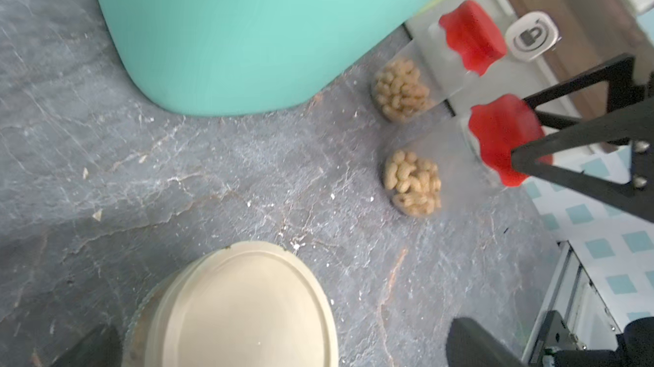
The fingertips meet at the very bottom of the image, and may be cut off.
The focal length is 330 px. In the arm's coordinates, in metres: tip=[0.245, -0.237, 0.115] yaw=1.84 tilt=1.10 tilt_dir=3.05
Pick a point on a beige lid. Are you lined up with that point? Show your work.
Beige lid: at (241, 366)
Going straight down, the gripper lands at: (227, 348)
Gap right in the picture ≈ 0.007 m
Gap up in the picture ≈ -0.006 m
Picture right, in the arm's axes = (cos(yaw), sin(yaw)) = (cos(1.84), sin(1.84)) = (-0.266, 0.964)
Picture up, in the arm's axes = (-sin(yaw), cos(yaw)) = (-0.964, -0.266)
Move = gap right × picture right + gap up × picture up = 0.007 × (-0.266, 0.964) + (-0.006) × (-0.964, -0.266) = (0.004, 0.008) m
Goal = tip + move = (0.245, -0.237) + (0.004, 0.008) = (0.249, -0.229) m
Length of the move = √(0.004² + 0.008²) = 0.009 m
Lined up (within 0.02 m)? 0.009 < 0.02, so yes
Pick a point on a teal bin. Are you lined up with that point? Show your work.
Teal bin: at (241, 4)
Going straight down, the gripper lands at: (227, 348)
Gap right in the picture ≈ -0.020 m (measured parallel to the ground, though from here the point appears right of the landing spot)
Gap up in the picture ≈ 0.127 m
Picture right, in the arm's axes = (cos(yaw), sin(yaw)) = (cos(1.84), sin(1.84)) = (-0.266, 0.964)
Picture up, in the arm's axes = (-sin(yaw), cos(yaw)) = (-0.964, -0.266)
Move = gap right × picture right + gap up × picture up = -0.020 × (-0.266, 0.964) + 0.127 × (-0.964, -0.266) = (-0.117, -0.053) m
Goal = tip + move = (0.245, -0.237) + (-0.117, -0.053) = (0.128, -0.290) m
Length of the move = √((-0.117)² + (-0.053)²) = 0.128 m
Lined up (within 0.02 m)? 0.128 ≥ 0.02, so no
